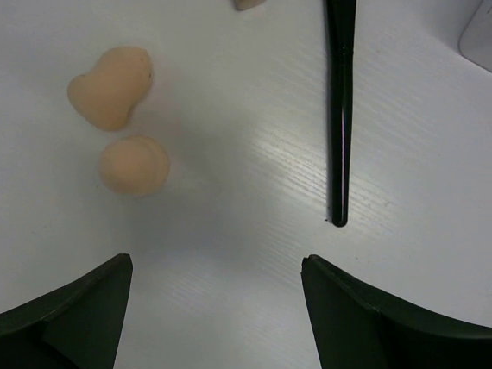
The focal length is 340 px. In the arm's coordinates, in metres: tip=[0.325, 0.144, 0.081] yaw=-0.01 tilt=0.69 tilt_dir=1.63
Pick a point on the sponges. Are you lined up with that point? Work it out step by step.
Sponges: at (112, 86)
Going straight down, the gripper lands at: (224, 218)
Offset right in the picture ≈ -0.066 m
Offset up in the picture ≈ 0.086 m
Picture right, in the arm's axes = (cos(yaw), sin(yaw)) = (cos(-0.01), sin(-0.01)) = (1.000, -0.010)
Picture up, in the arm's axes = (-sin(yaw), cos(yaw)) = (0.010, 1.000)
Move = offset right × picture right + offset up × picture up = -0.066 × (1.000, -0.010) + 0.086 × (0.010, 1.000) = (-0.065, 0.087) m
Target = tip + move = (0.325, 0.144) + (-0.065, 0.087) = (0.260, 0.231) m
Length of the move = √((-0.065)² + 0.087²) = 0.109 m
Lined up (within 0.02 m)? 0.109 ≥ 0.02, so no
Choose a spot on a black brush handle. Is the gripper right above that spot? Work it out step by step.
Black brush handle: at (339, 112)
Going straight down, the gripper lands at: (224, 218)
Offset right in the picture ≈ 0.075 m
Offset up in the picture ≈ 0.073 m
Picture right, in the arm's axes = (cos(yaw), sin(yaw)) = (cos(-0.01), sin(-0.01)) = (1.000, -0.010)
Picture up, in the arm's axes = (-sin(yaw), cos(yaw)) = (0.010, 1.000)
Move = offset right × picture right + offset up × picture up = 0.075 × (1.000, -0.010) + 0.073 × (0.010, 1.000) = (0.076, 0.072) m
Target = tip + move = (0.325, 0.144) + (0.076, 0.072) = (0.401, 0.216) m
Length of the move = √(0.076² + 0.072²) = 0.105 m
Lined up (within 0.02 m)? 0.105 ≥ 0.02, so no
